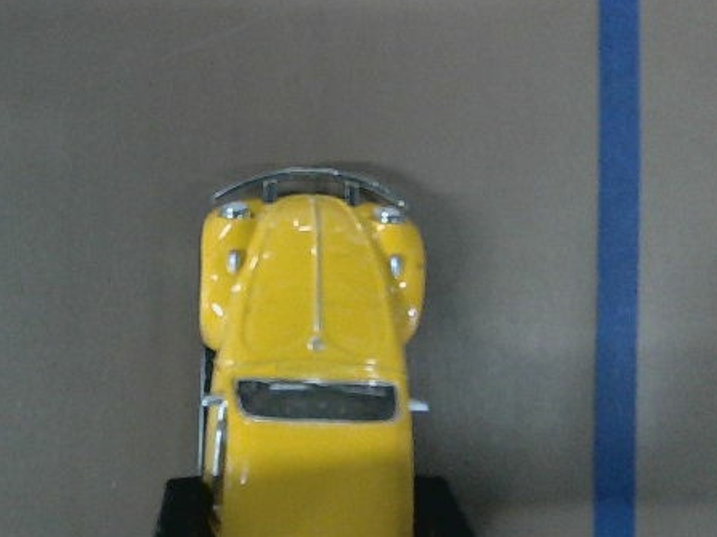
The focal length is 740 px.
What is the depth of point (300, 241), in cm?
15.3
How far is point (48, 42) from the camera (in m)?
0.18
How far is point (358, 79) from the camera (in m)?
0.18
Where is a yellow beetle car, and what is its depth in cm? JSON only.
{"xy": [313, 263], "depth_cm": 15.1}
